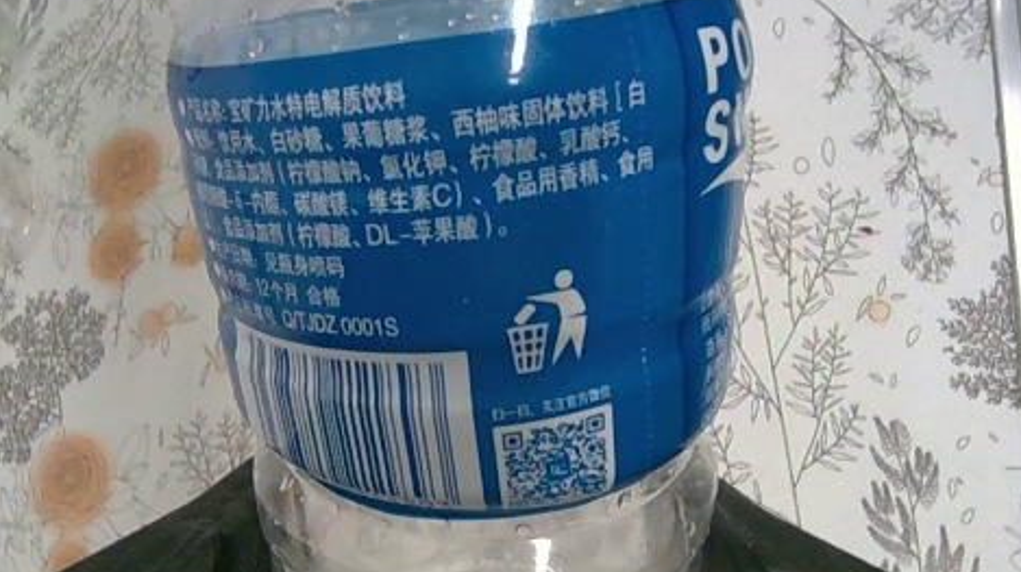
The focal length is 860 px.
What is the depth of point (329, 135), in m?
0.069
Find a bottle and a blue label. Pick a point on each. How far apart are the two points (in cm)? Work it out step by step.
Bottle: at (462, 66), depth ≈ 6.6 cm
Blue label: at (471, 238), depth ≈ 7.1 cm
Offset in the image plane ≈ 1.3 cm
Depth offset = 7.1 − 6.6 = 0.5 cm
Straight-line distance = √(offset in the image plane² + depth offset²) = √(1.3² + 0.5²) = 1.4 cm
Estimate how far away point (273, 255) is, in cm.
7.7
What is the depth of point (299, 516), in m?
0.095
